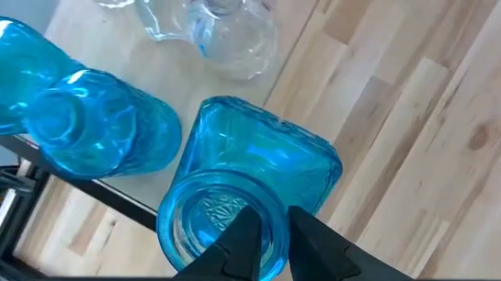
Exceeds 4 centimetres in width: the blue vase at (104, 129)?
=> Yep.
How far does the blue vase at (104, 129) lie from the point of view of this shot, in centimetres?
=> 15.7
